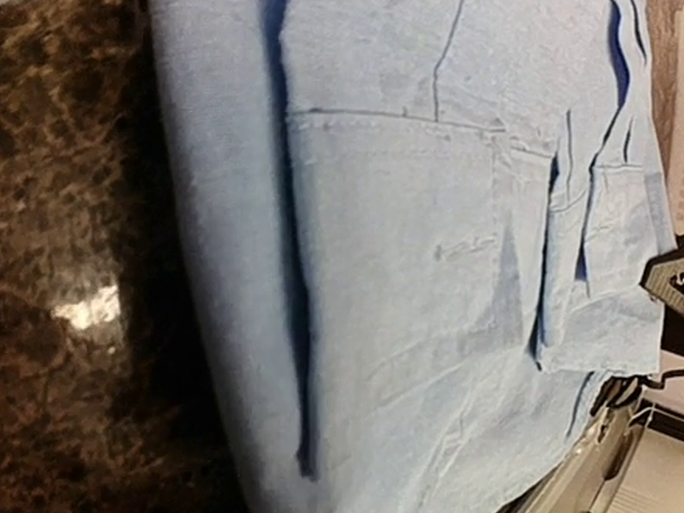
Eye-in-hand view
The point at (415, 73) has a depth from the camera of 3.9 inches.
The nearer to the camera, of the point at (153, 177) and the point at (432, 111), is the point at (153, 177).
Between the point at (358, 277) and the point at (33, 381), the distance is 2.2 inches.
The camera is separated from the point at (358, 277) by 3.8 inches.
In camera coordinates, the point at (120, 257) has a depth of 2.7 inches.
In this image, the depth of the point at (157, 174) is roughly 2.8 inches.
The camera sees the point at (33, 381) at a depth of 2.5 inches.
